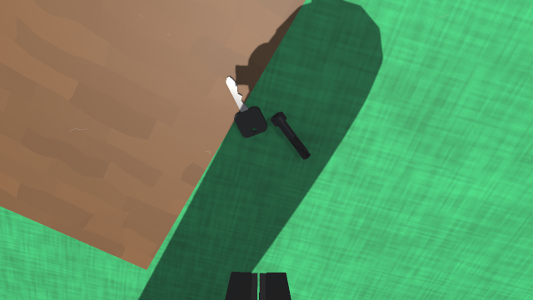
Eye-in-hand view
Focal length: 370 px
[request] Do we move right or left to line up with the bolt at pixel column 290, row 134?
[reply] right
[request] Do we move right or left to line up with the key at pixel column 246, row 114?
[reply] left
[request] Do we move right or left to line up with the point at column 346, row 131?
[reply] right
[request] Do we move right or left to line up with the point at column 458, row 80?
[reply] right
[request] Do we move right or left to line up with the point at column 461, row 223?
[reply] right
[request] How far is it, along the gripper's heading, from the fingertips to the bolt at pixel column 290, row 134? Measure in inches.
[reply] 6.8
